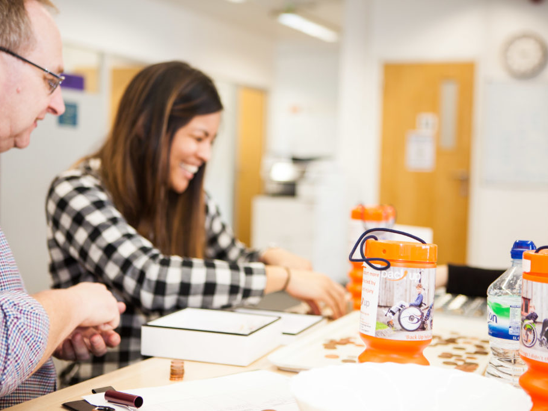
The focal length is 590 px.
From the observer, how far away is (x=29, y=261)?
3469 millimetres

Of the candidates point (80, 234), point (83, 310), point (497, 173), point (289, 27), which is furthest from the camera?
point (289, 27)

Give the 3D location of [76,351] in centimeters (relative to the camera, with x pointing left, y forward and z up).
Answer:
(41, 122, -30)

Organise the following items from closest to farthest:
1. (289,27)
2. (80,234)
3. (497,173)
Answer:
(80,234)
(497,173)
(289,27)

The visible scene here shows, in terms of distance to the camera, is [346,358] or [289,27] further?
[289,27]

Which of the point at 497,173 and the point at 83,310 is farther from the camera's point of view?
the point at 497,173

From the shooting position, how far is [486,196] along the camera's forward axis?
5.29 meters

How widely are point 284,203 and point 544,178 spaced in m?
2.30

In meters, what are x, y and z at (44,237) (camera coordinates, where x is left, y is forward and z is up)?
(1.36, 3.51, -0.19)

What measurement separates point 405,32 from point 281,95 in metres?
2.91

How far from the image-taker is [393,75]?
5.54 metres

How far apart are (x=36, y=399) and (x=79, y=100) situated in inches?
121

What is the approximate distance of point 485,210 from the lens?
5.30 meters

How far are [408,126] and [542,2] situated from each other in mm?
1524

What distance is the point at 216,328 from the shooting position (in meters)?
1.23

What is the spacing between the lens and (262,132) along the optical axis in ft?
25.8

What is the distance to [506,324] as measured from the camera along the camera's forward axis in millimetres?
979

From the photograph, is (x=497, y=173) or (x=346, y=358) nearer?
(x=346, y=358)

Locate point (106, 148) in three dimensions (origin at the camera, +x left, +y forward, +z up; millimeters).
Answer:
(457, 1610, 156)

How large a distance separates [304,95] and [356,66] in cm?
245

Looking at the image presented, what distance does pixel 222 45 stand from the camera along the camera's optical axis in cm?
691

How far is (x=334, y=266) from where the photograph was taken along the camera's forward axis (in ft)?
19.2

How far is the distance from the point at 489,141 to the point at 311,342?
4533mm
